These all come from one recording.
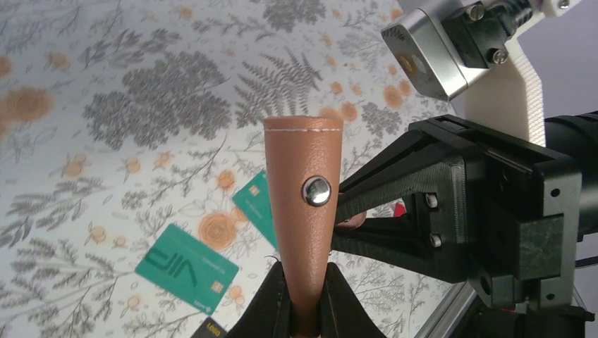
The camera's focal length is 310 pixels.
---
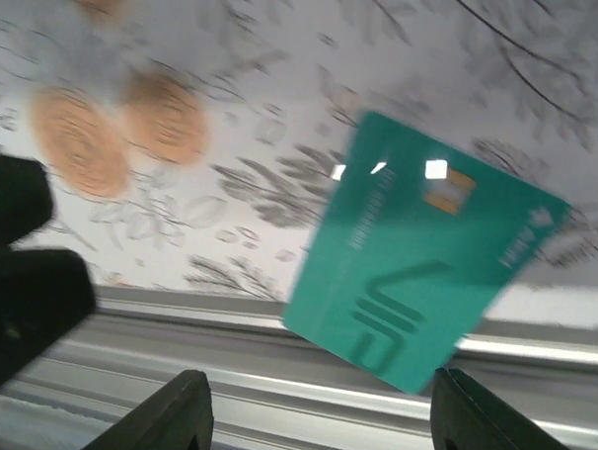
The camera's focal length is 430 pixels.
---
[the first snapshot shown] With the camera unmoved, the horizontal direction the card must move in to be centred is right.
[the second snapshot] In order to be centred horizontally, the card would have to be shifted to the left.
